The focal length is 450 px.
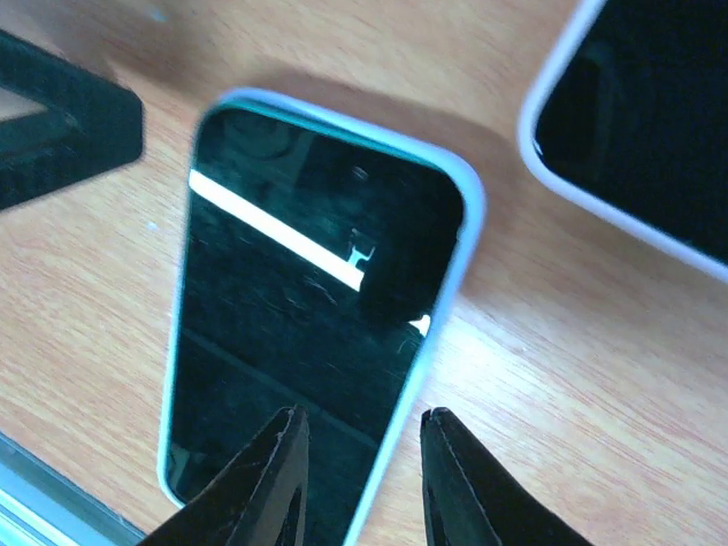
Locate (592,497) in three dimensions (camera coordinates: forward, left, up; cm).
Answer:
(13.2, -6.7, -6.6)

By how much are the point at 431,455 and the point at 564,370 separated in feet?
0.174

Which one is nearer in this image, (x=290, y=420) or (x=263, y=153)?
(x=290, y=420)

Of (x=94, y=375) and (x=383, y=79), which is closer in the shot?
(x=383, y=79)

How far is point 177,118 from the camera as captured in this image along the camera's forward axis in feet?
0.423

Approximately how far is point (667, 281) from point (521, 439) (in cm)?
5.9

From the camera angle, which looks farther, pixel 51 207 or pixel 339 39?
pixel 51 207

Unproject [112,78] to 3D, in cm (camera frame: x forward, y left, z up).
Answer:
(13.1, 7.4, 5.7)

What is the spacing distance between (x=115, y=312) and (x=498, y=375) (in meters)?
0.133

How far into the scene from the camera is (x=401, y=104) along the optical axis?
11.1 cm

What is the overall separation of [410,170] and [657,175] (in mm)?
50

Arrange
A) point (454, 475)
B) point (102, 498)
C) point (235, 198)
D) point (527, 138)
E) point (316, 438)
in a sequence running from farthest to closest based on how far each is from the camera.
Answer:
1. point (102, 498)
2. point (316, 438)
3. point (235, 198)
4. point (527, 138)
5. point (454, 475)

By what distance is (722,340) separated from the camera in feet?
0.354

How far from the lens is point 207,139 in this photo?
0.113 metres

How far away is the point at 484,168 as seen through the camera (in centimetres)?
11.0

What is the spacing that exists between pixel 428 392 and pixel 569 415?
0.039 metres

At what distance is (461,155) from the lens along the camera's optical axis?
11.1 centimetres

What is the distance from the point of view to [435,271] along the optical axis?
0.364 feet

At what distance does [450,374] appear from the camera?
0.431ft

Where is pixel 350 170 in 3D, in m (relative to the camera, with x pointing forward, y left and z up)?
(0.107, 0.003, 0.024)

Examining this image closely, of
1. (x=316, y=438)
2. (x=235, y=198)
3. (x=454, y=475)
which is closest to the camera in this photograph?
(x=454, y=475)

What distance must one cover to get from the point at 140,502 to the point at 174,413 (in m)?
0.071

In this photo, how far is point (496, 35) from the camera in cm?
10.0
